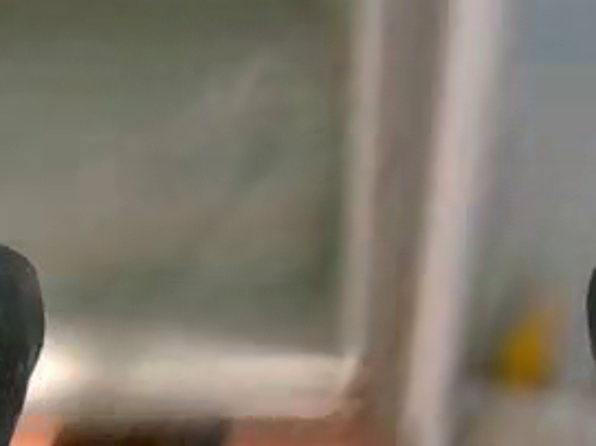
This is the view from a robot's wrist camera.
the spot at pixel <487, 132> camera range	41.3 cm
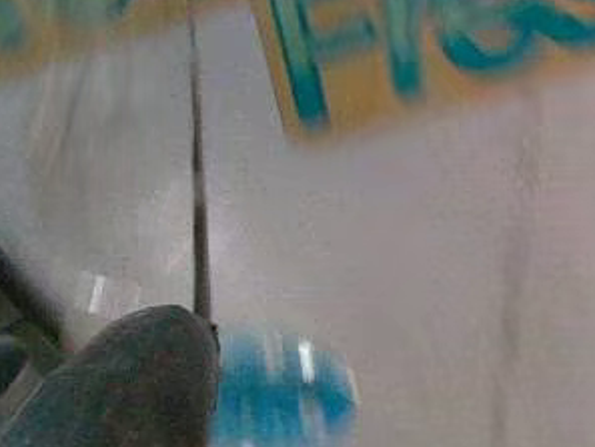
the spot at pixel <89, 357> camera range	8.3 cm
